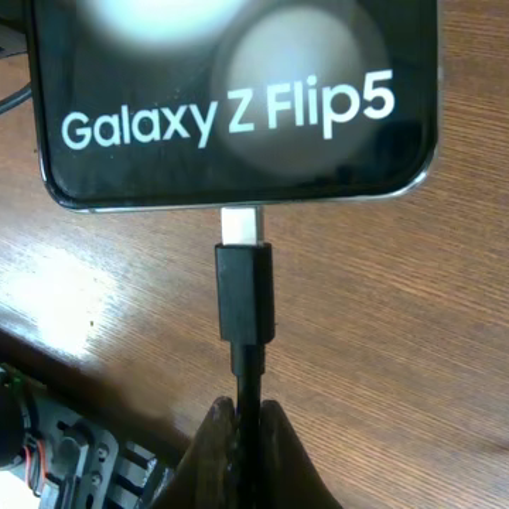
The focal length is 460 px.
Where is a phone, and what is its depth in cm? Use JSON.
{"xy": [218, 103], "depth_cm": 7.3}
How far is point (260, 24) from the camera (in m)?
0.069
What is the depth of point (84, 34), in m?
0.076
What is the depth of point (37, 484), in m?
0.317
